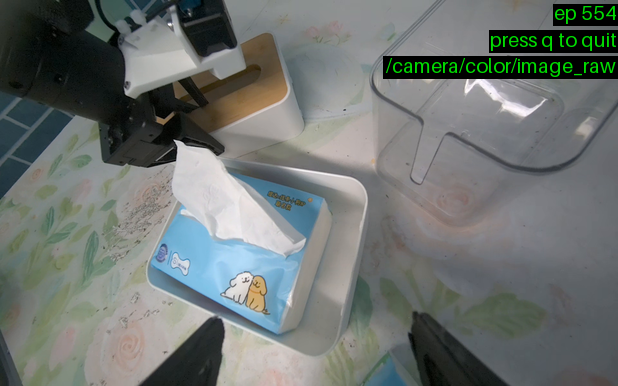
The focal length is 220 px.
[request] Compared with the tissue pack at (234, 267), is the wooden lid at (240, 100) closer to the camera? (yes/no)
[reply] no
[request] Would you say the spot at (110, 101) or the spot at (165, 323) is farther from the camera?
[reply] the spot at (165, 323)
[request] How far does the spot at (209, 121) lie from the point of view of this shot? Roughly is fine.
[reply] 230 mm
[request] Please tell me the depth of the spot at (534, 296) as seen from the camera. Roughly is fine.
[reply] 171 mm
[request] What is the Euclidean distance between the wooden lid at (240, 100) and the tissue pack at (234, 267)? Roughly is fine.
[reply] 161 mm
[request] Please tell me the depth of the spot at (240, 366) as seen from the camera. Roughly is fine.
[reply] 203 mm
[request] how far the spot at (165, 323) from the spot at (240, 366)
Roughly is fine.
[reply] 101 mm
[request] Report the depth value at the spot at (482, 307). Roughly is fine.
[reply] 176 mm
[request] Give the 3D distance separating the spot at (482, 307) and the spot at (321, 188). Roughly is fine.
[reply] 163 mm
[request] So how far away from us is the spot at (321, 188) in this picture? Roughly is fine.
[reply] 219 mm
